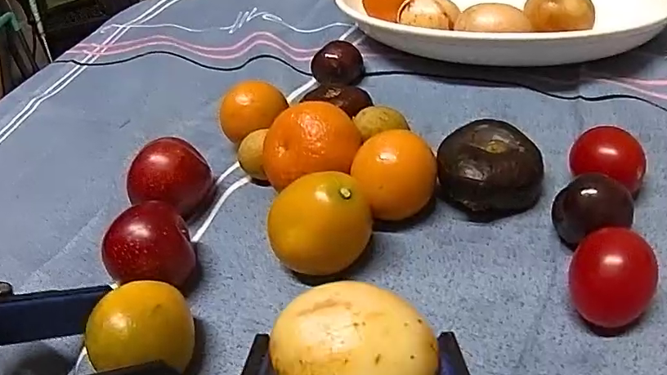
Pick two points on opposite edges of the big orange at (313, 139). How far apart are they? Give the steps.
Real size: about 4.2 cm
Edges: (262, 154), (356, 128)
Size in the image = sqrt((356 - 262)^2 + (154 - 128)^2) = 98 px
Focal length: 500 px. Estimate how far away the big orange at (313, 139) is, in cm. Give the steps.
Depth = focal length * real size / size in the image = 500 * 4.2 / 98 = 21.4 cm
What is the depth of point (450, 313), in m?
0.166
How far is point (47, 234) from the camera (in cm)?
25.0
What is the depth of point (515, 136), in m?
0.201
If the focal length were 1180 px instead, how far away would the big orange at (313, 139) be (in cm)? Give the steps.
Depth = focal length * real size / size in the image = 1180 * 4.2 / 98 = 50.6 cm
